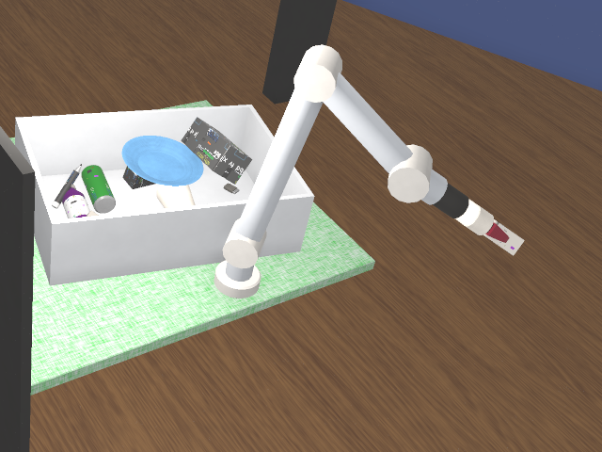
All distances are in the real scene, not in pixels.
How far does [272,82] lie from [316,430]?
206.8cm

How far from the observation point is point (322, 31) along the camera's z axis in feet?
14.173

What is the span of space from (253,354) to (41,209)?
1.333 meters

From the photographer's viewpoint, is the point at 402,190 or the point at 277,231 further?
the point at 277,231

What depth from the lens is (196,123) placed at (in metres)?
2.172

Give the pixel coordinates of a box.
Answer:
(216,151)

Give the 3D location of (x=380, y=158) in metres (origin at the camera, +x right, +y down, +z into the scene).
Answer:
(0.151, -0.128, 1.683)

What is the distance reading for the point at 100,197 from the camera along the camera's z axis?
2087 millimetres

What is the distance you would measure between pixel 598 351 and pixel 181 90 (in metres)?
2.278

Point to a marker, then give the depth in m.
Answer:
(66, 186), 2.090 m

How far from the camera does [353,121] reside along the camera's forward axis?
5.464 ft

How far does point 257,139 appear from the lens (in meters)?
2.291

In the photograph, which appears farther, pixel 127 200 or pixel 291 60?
pixel 291 60

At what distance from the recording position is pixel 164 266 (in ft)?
6.573

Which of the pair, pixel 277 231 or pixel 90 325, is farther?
pixel 277 231

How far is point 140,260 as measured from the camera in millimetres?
1963

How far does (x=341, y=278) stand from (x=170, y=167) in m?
0.489

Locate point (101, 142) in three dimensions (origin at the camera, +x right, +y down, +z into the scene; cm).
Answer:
(-49.5, -20.6, 219.5)

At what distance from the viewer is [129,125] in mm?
2198
